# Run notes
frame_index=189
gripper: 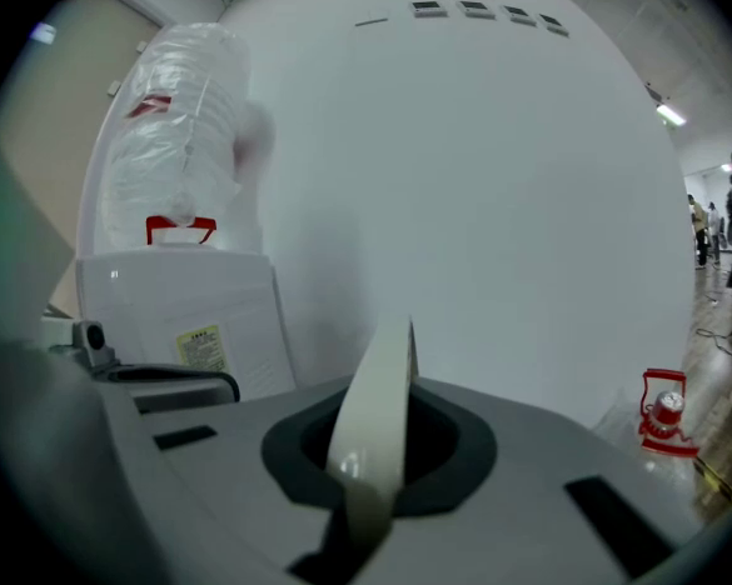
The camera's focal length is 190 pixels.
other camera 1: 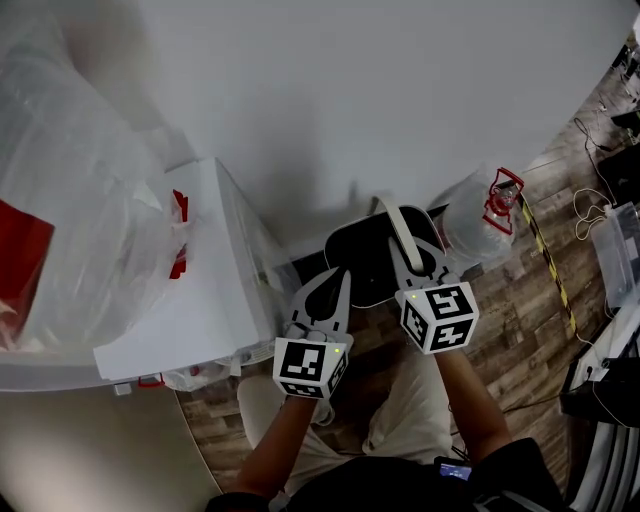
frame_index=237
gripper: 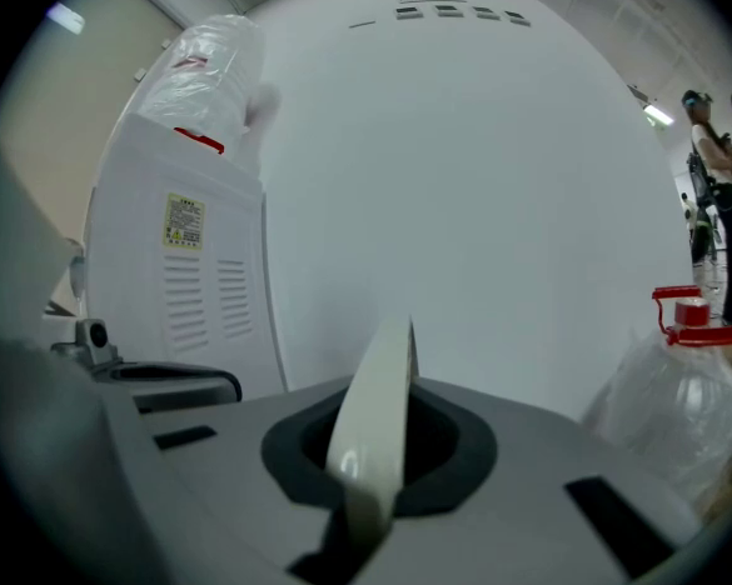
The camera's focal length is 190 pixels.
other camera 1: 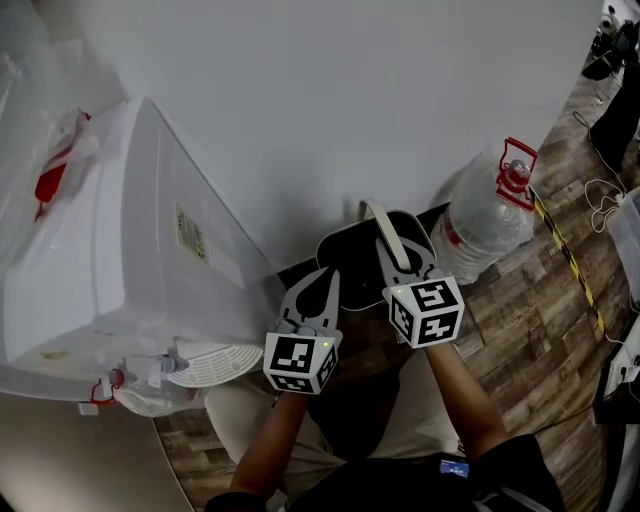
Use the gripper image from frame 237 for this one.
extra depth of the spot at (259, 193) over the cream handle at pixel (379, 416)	26.4 centimetres.
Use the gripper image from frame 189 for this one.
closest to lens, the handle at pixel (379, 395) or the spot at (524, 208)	The handle at pixel (379, 395).
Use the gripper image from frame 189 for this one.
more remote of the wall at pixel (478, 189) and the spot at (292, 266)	The spot at (292, 266).
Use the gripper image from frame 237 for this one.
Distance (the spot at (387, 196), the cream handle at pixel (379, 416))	30.5 centimetres.
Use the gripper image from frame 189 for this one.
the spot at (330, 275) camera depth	31.0 centimetres.
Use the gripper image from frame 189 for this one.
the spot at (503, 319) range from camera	25.5 centimetres.
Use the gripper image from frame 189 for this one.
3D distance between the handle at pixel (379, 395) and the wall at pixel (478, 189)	30.6 centimetres.
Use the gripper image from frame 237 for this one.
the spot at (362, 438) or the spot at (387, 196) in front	The spot at (362, 438).
